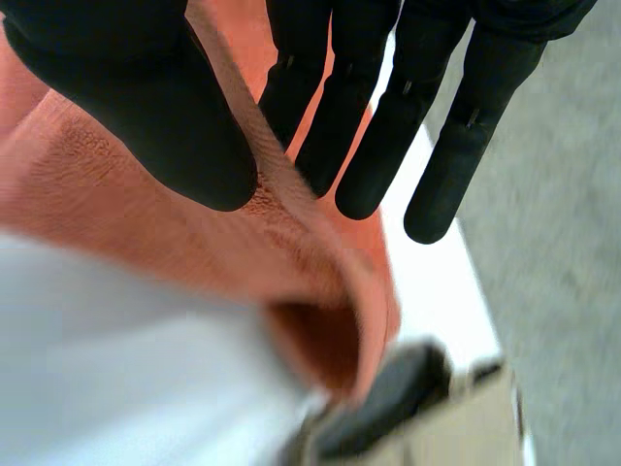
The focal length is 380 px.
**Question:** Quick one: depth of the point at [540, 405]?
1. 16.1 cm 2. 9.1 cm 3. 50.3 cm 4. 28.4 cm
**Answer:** 3

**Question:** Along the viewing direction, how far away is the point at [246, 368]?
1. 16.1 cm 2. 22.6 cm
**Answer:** 2

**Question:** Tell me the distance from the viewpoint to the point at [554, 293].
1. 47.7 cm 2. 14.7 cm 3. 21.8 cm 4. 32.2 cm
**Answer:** 1

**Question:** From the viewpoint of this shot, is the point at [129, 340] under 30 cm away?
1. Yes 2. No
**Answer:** 1

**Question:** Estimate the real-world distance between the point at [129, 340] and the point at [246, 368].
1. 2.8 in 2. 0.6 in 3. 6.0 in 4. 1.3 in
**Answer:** 1

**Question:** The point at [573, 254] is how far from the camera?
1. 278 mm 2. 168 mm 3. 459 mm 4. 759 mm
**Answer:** 3

